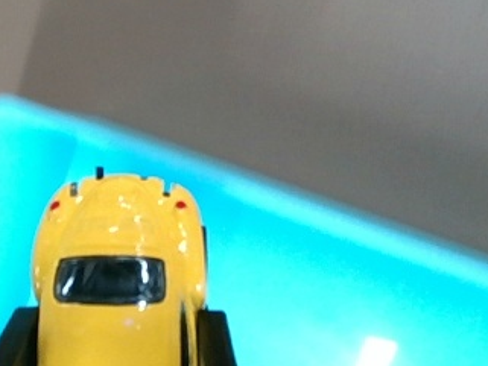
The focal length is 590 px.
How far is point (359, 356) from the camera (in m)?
0.316
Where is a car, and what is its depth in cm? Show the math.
Location: (119, 248)
Opposite edges: (38, 331), (195, 331)
Size in pixels = 195 - 38 = 157 px
True size ≈ 3.9 cm
Depth = focal length · true size / size in pixels = 590 · 3.9 / 157 = 14.7 cm
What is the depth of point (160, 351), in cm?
14.0
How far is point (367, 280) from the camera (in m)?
0.314
